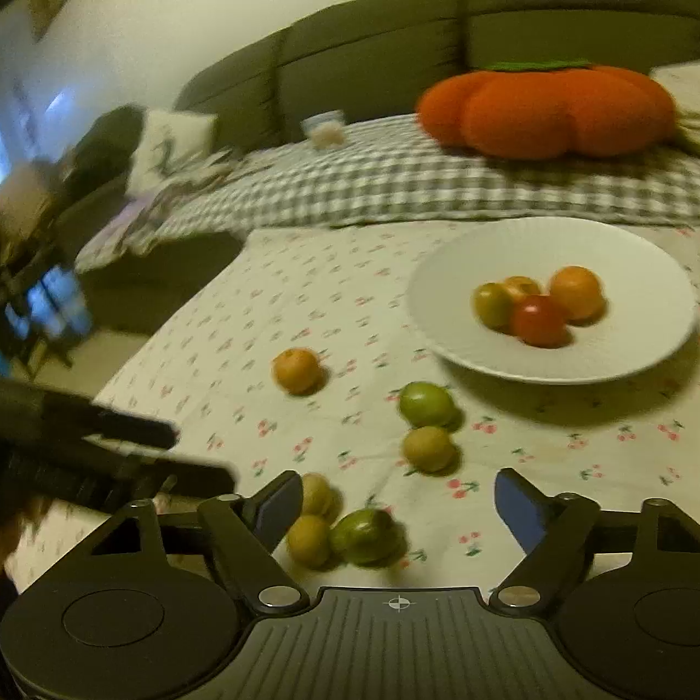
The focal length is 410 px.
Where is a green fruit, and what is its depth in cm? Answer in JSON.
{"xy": [425, 405], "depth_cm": 24.2}
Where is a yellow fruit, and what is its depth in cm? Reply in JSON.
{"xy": [429, 448], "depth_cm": 22.0}
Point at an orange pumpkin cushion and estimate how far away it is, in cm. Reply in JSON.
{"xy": [547, 112], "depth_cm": 35.2}
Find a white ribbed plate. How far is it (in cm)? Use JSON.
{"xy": [640, 257], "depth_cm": 27.8}
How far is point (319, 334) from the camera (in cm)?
36.0
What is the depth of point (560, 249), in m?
0.33
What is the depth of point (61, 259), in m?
1.04
